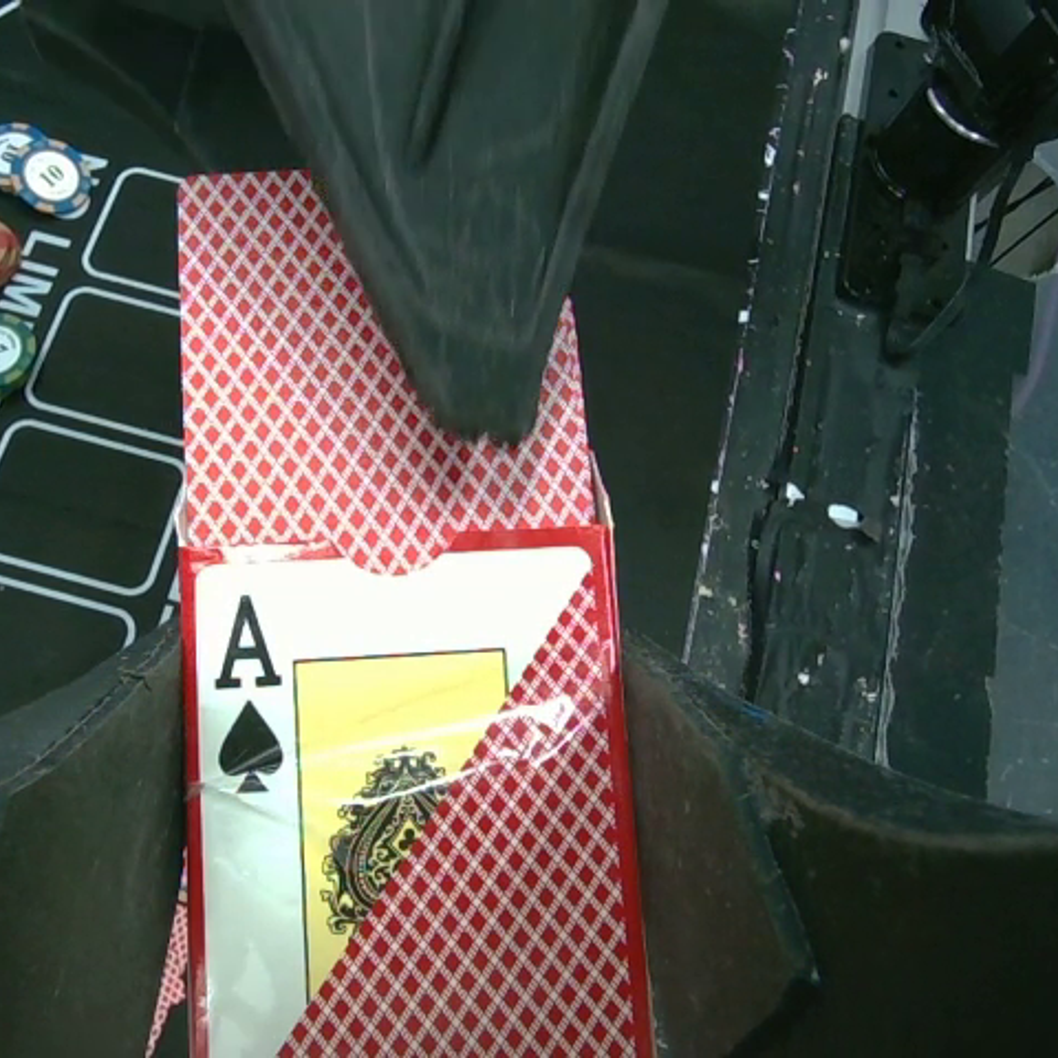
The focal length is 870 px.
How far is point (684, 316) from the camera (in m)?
0.476
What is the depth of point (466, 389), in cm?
11.1
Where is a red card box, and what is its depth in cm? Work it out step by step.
Pixel: (501, 946)
Edges: (185, 620), (616, 610)
Apparent size = √((616 - 185)² + (620 - 610)²) = 431 px
Actual size ≈ 6.4 cm
Distance from the camera = focal length × actual size / apparent size = 870 × 6.4 / 431 = 12.9 cm
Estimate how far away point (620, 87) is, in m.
0.108
